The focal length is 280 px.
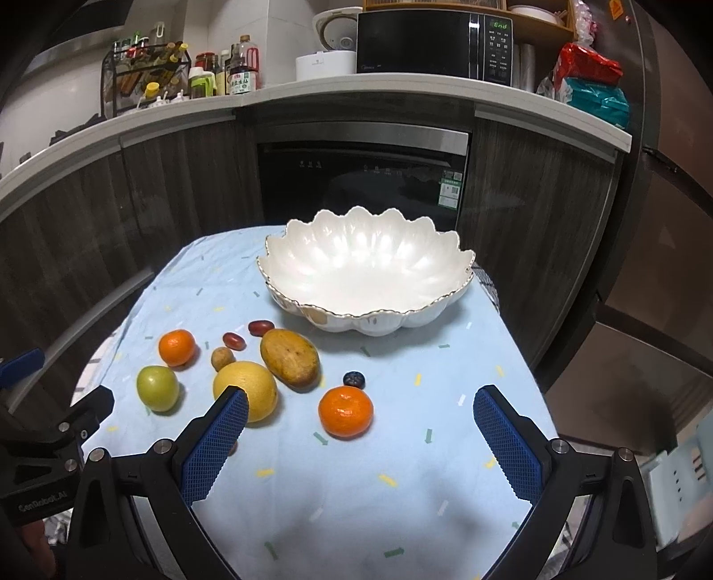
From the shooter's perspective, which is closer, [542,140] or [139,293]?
[542,140]

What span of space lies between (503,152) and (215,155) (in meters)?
0.718

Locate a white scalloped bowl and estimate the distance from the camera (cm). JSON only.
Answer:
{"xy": [365, 272], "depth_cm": 41.6}

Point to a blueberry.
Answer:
(354, 379)

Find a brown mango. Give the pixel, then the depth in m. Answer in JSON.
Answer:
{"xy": [289, 363], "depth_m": 0.249}

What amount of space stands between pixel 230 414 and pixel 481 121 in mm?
593

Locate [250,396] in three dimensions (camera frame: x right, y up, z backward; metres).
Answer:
(-0.089, -0.073, -0.202)

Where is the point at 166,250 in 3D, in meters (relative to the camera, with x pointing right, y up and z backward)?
(-0.507, 0.149, -0.579)

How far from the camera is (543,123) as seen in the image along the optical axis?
34.7 centimetres

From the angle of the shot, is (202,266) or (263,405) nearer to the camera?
(263,405)

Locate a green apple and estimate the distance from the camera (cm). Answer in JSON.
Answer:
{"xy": [157, 387], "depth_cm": 20.1}

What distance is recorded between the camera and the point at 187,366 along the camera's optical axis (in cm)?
26.8

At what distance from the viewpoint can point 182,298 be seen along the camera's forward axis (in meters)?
0.359

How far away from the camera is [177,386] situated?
0.223 metres

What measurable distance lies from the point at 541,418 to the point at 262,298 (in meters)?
0.376

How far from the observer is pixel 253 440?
21.0cm

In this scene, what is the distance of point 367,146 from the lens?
55.3 centimetres

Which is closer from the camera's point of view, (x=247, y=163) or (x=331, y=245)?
(x=331, y=245)

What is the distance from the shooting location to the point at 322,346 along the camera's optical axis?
30.5 centimetres

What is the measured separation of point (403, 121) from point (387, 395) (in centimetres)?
53.5

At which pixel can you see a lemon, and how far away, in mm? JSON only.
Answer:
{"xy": [257, 384], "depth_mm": 208}

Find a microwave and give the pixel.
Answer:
(435, 45)

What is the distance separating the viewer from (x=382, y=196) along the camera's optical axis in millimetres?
616
